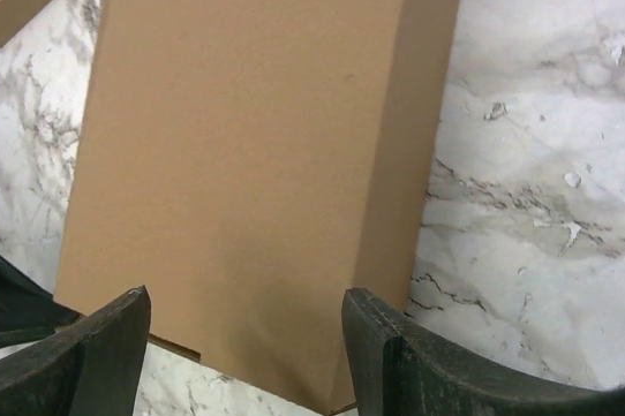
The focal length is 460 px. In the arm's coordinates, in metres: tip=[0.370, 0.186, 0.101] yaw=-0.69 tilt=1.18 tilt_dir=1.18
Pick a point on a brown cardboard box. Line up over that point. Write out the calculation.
Brown cardboard box: at (265, 100)
Spot straight below the gripper: (282, 299)
Error right in the image ≈ -0.003 m
Error up in the image ≈ 0.079 m
Image right, in the arm's axes = (cos(yaw), sin(yaw)) = (cos(-0.69), sin(-0.69)) = (0.771, -0.637)
Image up, in the arm's axes = (-sin(yaw), cos(yaw)) = (0.637, 0.771)
Move = error right · image right + error up · image up = -0.003 · (0.771, -0.637) + 0.079 · (0.637, 0.771) = (0.048, 0.063) m
Goal = tip + move = (0.370, 0.186) + (0.048, 0.063) = (0.418, 0.249) m
Distance to move = √(0.048² + 0.063²) = 0.079 m
Lined up to begin with (within 0.02 m)? 0.079 ≥ 0.02, so no
